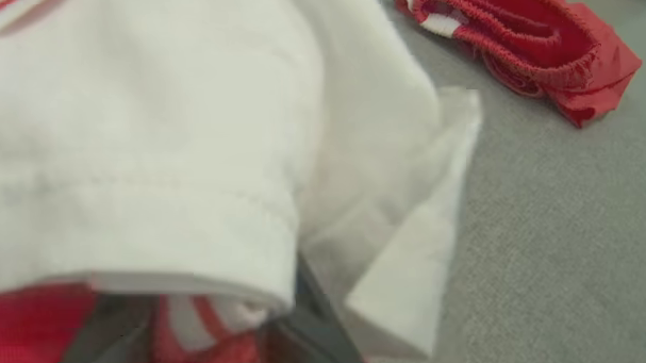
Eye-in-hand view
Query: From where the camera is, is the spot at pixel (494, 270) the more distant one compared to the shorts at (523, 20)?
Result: No.
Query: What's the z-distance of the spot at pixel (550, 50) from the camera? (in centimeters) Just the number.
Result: 36.6
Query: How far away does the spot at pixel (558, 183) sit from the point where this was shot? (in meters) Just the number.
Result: 0.333
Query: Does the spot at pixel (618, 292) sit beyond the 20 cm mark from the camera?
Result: Yes.
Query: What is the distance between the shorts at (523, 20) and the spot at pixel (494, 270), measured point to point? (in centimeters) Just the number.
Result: 19.5
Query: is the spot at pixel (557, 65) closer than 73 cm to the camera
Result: Yes.
